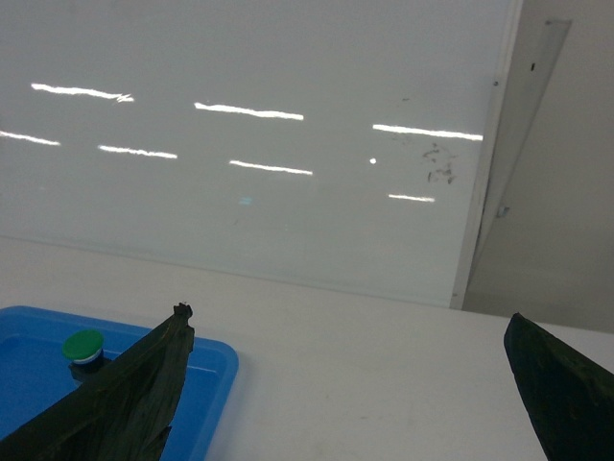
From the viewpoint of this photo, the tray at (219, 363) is 45.5 cm away.
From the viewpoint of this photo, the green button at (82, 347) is 38.8 cm away.
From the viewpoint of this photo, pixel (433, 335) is 54.4 cm away.
